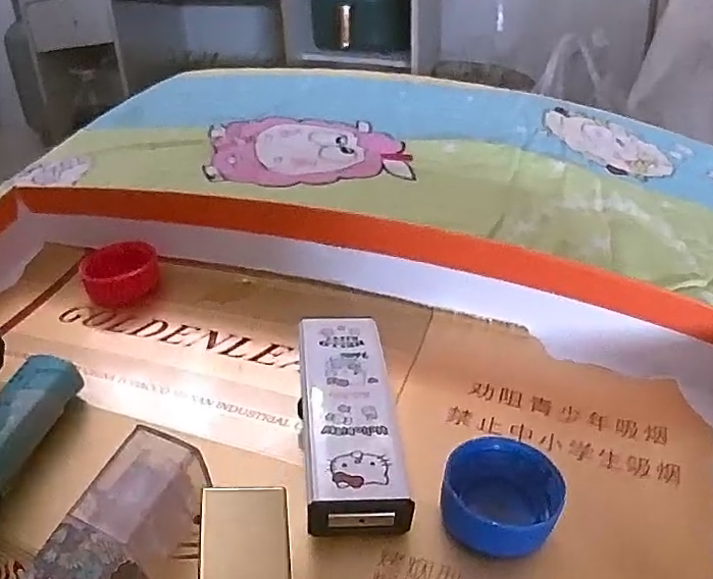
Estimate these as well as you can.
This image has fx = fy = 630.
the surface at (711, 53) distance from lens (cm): 105.5
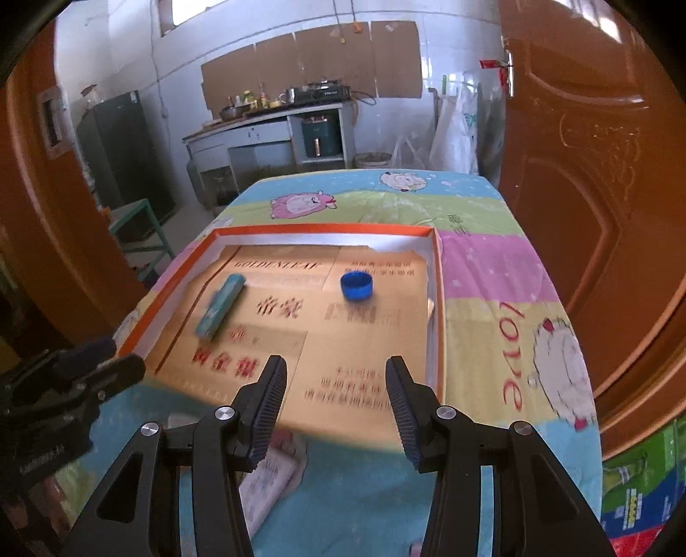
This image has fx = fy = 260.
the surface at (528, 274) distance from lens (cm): 25.8
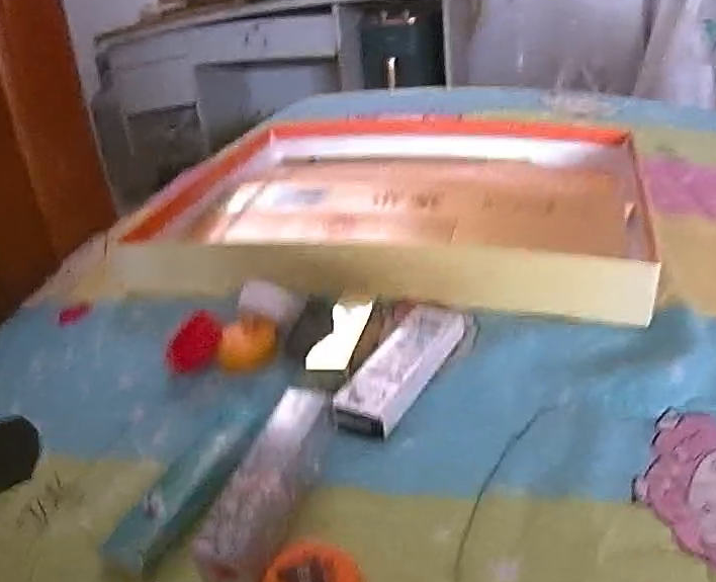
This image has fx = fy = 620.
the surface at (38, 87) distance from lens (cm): 39.4
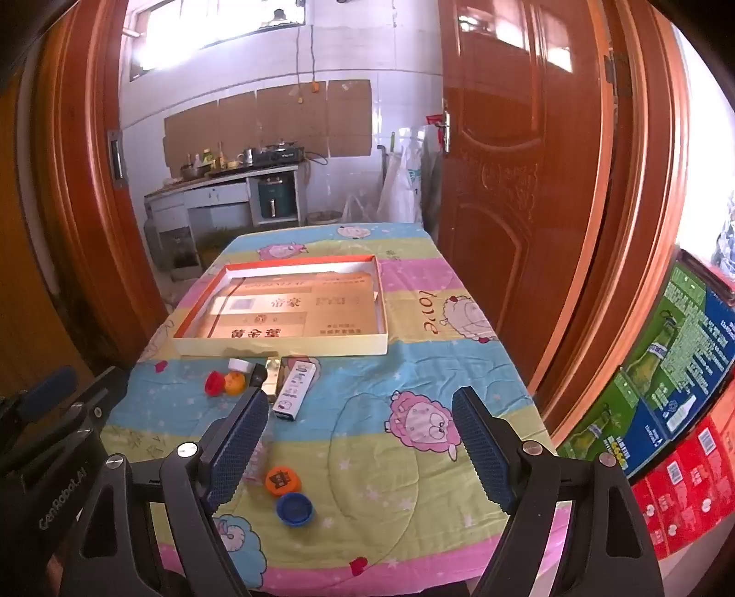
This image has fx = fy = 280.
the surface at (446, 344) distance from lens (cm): 36.8
